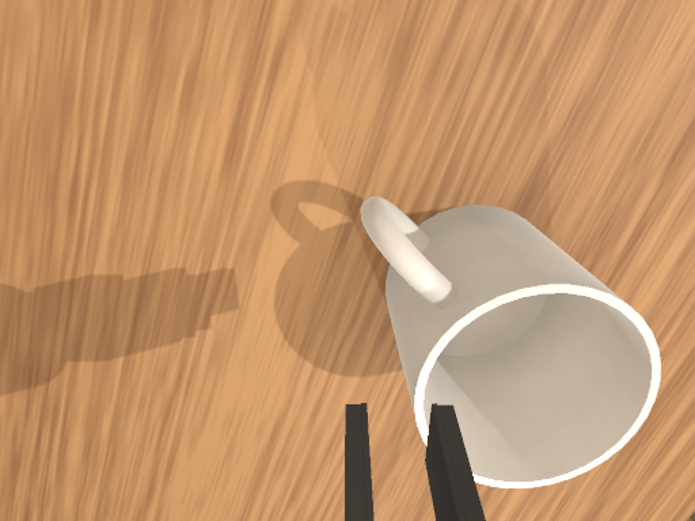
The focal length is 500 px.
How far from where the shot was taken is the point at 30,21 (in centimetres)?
19.3

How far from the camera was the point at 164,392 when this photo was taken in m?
0.26

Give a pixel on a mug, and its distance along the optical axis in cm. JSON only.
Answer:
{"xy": [521, 356], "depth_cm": 24.0}

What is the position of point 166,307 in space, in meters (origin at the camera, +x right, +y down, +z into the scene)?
(-0.087, 0.023, 0.242)

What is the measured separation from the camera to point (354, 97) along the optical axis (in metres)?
0.21

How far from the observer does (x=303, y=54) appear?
0.661 feet

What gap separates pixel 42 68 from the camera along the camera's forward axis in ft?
0.65

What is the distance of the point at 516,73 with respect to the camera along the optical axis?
8.17 inches

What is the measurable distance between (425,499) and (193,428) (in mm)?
141

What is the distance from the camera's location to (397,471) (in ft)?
0.94

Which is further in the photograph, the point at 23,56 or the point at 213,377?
the point at 213,377

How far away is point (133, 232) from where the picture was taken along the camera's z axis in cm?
22.7

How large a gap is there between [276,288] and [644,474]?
9.61 inches

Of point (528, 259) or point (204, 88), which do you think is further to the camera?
point (204, 88)

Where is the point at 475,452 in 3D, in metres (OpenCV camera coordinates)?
(0.048, 0.073, 0.190)

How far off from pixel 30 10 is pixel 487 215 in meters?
0.20

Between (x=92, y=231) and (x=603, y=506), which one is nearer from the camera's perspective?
(x=92, y=231)

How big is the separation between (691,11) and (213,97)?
195 millimetres
